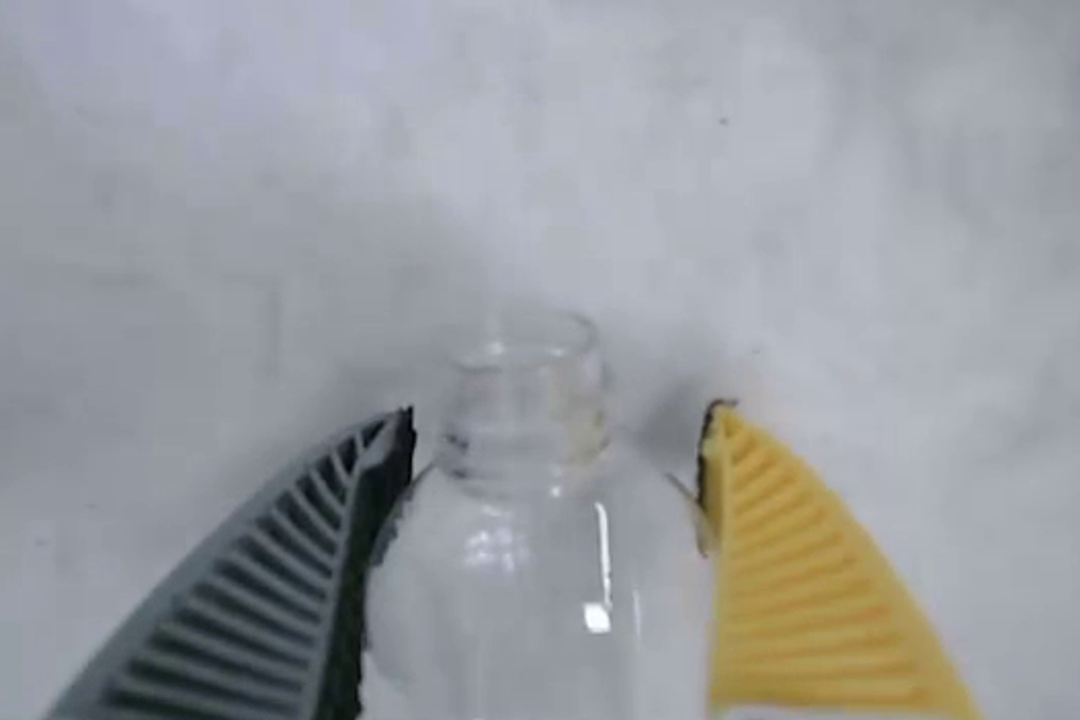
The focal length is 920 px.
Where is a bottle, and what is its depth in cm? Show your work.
Pixel: (540, 579)
Opposite edges: (380, 546), (710, 546)
Size in pixels = 710 − 380 = 330 px
Actual size ≈ 3.9 cm
Depth = focal length × actual size ÷ size in pixels = 920 × 3.9 ÷ 330 = 10.9 cm
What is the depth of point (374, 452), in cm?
11.7
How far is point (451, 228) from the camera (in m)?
0.14
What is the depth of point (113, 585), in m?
0.15
